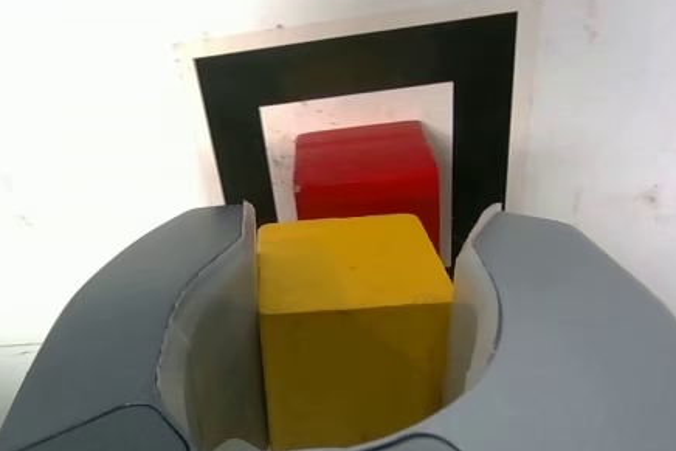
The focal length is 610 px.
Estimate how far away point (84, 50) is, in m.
0.191
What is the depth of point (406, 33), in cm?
18.1
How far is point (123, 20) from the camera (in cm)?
18.5
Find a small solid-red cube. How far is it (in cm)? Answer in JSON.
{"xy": [372, 169], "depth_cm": 16.9}
